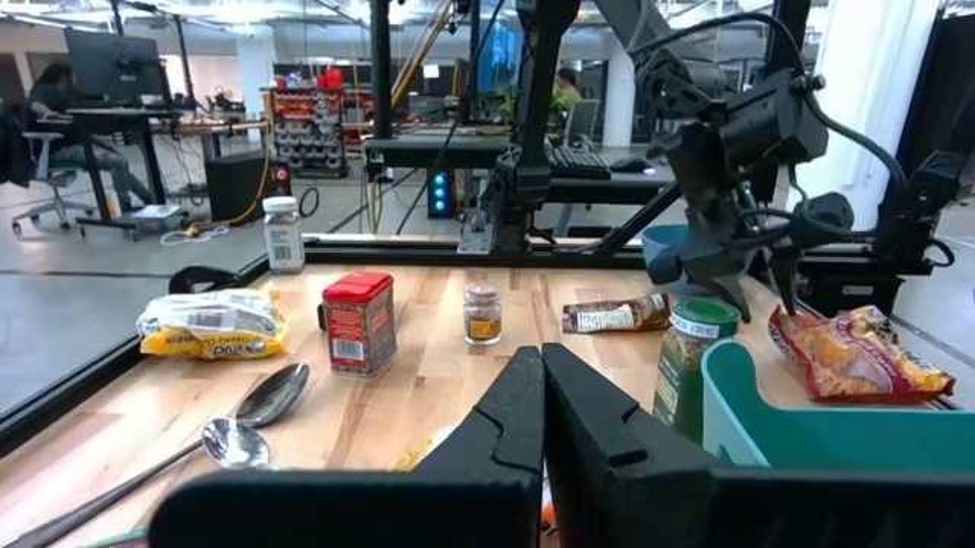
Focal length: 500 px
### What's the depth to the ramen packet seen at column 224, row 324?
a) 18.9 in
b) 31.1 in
a

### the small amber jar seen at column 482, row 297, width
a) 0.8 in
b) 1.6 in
b

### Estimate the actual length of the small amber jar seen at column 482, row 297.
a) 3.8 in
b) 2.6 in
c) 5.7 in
b

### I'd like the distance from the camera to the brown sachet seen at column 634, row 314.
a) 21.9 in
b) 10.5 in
a

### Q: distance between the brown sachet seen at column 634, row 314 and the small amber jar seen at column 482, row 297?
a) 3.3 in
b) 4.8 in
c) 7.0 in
c

